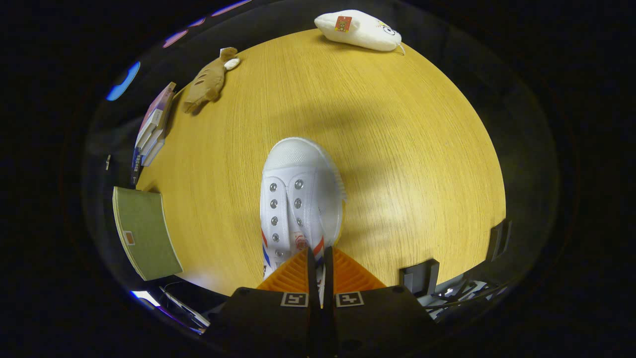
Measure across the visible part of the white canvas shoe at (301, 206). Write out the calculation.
Real span ≈ 8.2 cm
Edge pixels: (259, 209), (343, 204)
Span in the image = √((343 − 259)² + (209 − 204)²) = 84 px
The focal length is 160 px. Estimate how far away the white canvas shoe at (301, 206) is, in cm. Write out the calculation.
Depth = focal length × real span ÷ span in the image = 160 × 8.2 ÷ 84 = 15.6 cm
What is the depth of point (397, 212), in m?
0.184
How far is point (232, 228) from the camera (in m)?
0.226
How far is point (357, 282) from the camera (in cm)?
8.2
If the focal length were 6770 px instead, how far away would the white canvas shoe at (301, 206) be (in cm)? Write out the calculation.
Depth = focal length × real span ÷ span in the image = 6770 × 8.2 ÷ 84 = 660.9 cm
